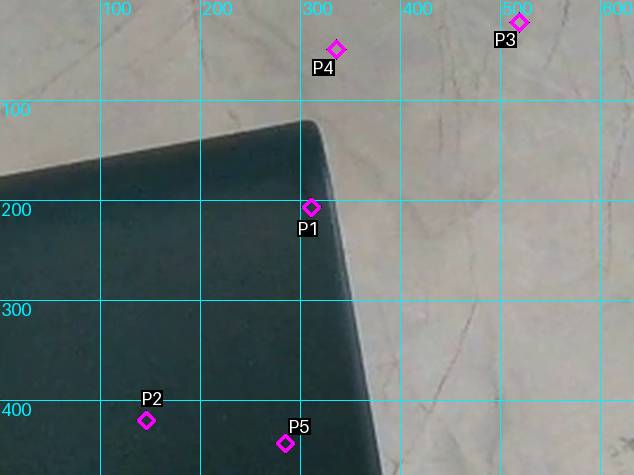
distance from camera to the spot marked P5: 9.6 centimeters
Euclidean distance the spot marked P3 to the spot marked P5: 16.2 centimeters
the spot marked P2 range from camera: 9.7 centimeters
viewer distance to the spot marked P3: 23.0 centimeters
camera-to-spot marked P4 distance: 23.1 centimeters
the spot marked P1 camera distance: 10.0 centimeters
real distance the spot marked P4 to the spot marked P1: 13.8 centimeters
